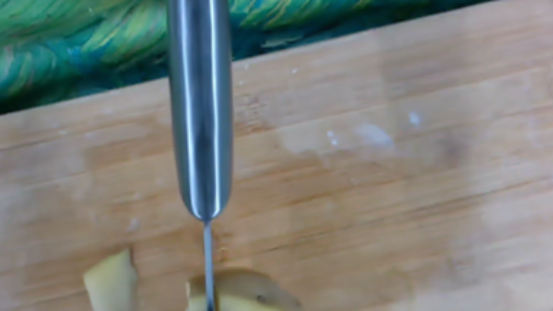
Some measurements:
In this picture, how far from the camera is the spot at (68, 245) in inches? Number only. 12.6
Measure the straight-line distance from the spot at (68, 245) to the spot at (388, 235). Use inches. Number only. 6.3
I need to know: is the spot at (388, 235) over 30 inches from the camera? No
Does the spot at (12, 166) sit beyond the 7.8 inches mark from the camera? Yes
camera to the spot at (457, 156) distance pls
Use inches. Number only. 13.2
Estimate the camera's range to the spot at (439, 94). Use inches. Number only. 13.1
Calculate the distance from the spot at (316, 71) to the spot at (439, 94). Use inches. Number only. 2.5
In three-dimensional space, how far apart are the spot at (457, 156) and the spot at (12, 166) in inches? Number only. 8.8
